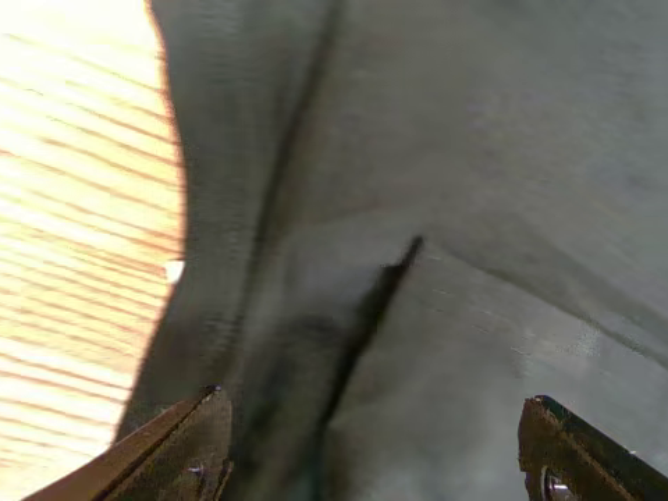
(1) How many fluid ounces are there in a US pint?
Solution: 16 US fluid ounces
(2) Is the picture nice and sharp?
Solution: No, it's rather blurry.
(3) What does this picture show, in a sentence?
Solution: It shows a close-up of dark grey, creased fabric lying on a pale striped surface, with gripper tips at the bottom corners.
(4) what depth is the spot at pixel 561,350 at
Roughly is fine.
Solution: 168 millimetres
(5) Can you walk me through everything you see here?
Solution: Dark grey fabric fills most of the view, with creases and a fold running through it. On the left is a bright, pale surface with thin stripes or grooves. The dark tips of a gripper poke in at the two bottom corners.
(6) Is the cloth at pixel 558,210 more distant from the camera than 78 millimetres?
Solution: yes
